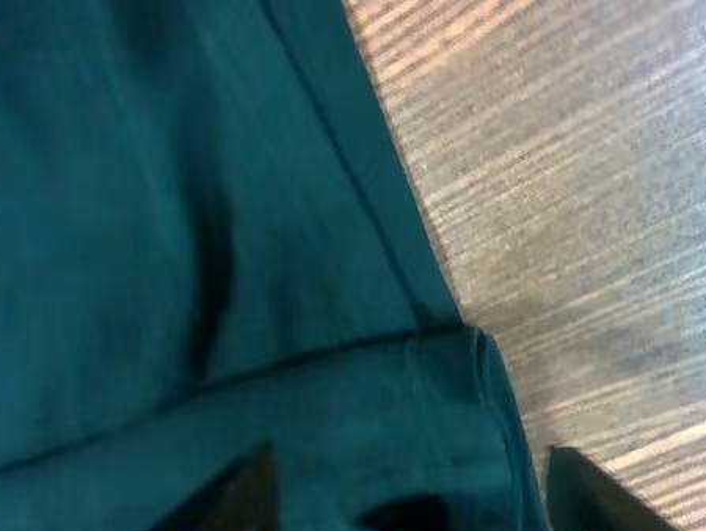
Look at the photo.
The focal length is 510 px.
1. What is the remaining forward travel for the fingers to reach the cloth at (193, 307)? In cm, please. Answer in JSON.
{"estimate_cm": 7.0}
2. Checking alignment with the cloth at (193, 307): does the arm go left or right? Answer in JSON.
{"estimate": "left"}
